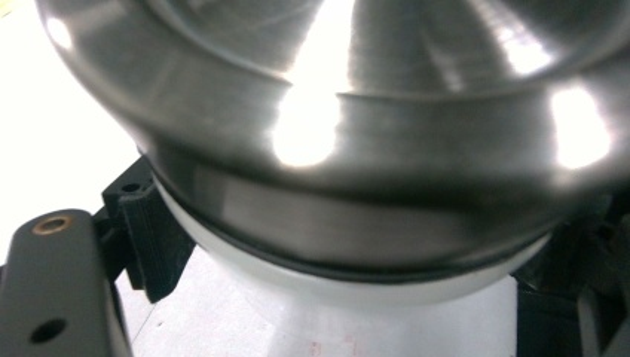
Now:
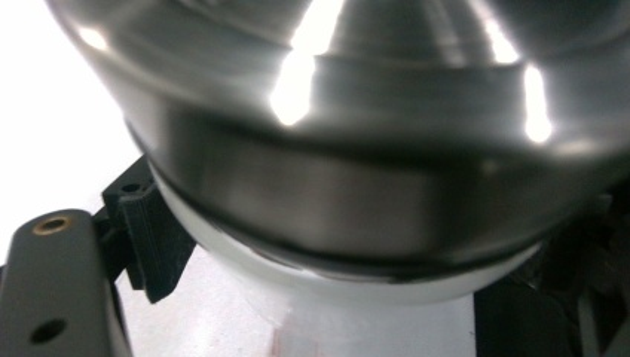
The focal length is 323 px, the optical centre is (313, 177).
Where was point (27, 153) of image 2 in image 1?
[117, 135]
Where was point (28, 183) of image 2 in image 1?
[116, 161]
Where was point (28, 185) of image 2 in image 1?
[116, 162]
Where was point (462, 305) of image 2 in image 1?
[506, 331]
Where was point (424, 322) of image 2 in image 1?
[464, 340]
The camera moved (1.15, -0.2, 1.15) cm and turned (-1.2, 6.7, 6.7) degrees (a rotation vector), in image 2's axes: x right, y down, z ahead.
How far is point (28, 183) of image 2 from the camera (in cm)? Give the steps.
Match in image 1: (116, 161)
Lens distortion: small
Without the rotation = (116, 161) rotated by (1.2, -6.7, -6.7) degrees = (59, 180)
Disparity in x = 59 - 28 = 31 px
Pixels from centre = 59 - 313 = -254 px
Depth = (focal length * move right - pixels from centre * move ahead) / disparity = (323 * 1.15 - (-254) * 1.15) / 31 = (371.45 - (-292.1)) / 31 = 663.55 / 31 = 21.4 cm
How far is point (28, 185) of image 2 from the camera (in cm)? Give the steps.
Match in image 1: (116, 162)
Lens distortion: small
Without the rotation = (116, 162) rotated by (1.2, -6.7, -6.7) degrees = (59, 181)
Disparity in x = 59 - 28 = 31 px
Pixels from centre = 59 - 313 = -254 px
Depth = (focal length * move right - pixels from centre * move ahead) / disparity = (323 * 1.15 - (-254) * 1.15) / 31 = (371.45 - (-292.1)) / 31 = 663.55 / 31 = 21.4 cm
